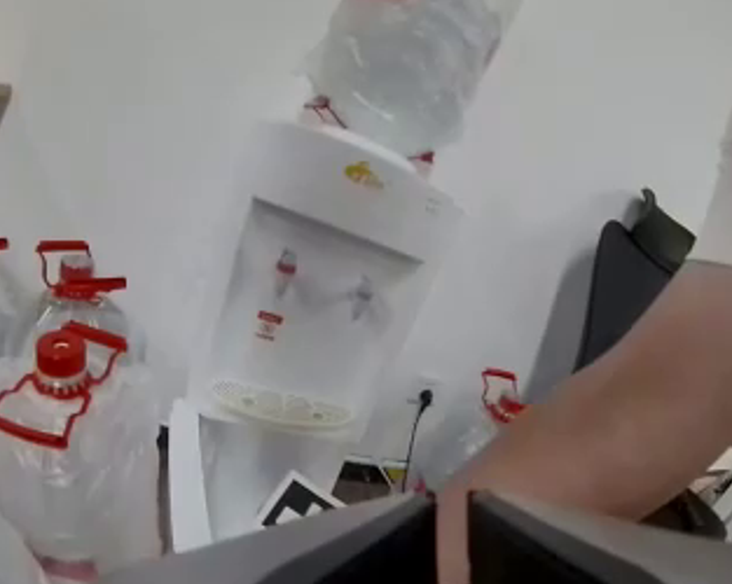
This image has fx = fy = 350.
Question: Which is at less depth: the spot at <277, 456> or the spot at <501, 136>?
Answer: the spot at <277, 456>

Question: What depth does the camera see the spot at <648, 225> at? Round it.
Answer: ~75 cm

Question: How much is the distance from the spot at <277, 456> to the spot at <648, 225>? Round it.
Answer: ~104 cm

Question: How far into the scene is the spot at <373, 17>, counting from the camera? Round it.
Answer: ~43 cm

Question: What's the camera's distance to the spot at <422, 323>? Round it.
Answer: ~87 cm

Question: What's the 3D distance the spot at <286, 307> to the spot at <412, 365>? Round it.
Answer: ~47 cm

Question: Please compare the spot at <286, 307> and the spot at <412, 365> and say which is nearer to the camera.
Answer: the spot at <286, 307>

Question: How far would I have to move to get from the spot at <501, 136> to the spot at <422, 323> in a straight line? Round it.
Answer: ~49 cm

